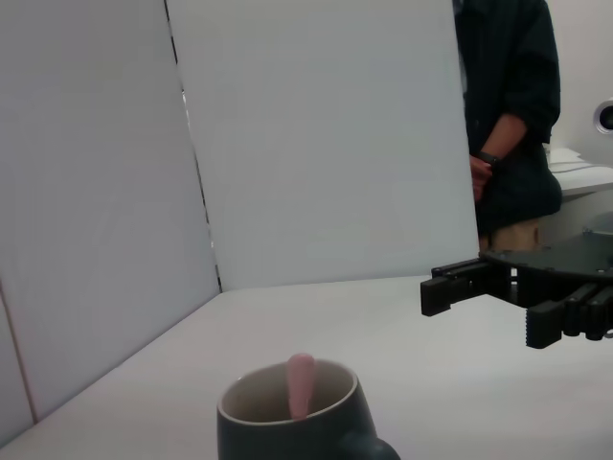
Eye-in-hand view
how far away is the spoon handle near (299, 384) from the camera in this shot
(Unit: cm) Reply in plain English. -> The distance from the camera to the spoon handle near (299, 384) is 33.0cm.
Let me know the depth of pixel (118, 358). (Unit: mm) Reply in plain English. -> The distance between the lens and pixel (118, 358) is 680mm.
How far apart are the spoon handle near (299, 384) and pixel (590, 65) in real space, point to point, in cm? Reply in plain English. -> Measured in 3D, the distance from the spoon handle near (299, 384) to pixel (590, 65) is 198.1cm.
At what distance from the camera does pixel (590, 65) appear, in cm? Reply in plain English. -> Pixel (590, 65) appears at a camera distance of 194.3cm.
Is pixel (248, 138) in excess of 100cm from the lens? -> No.
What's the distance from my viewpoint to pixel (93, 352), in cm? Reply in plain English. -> Pixel (93, 352) lies at roughly 64.4cm from the camera.
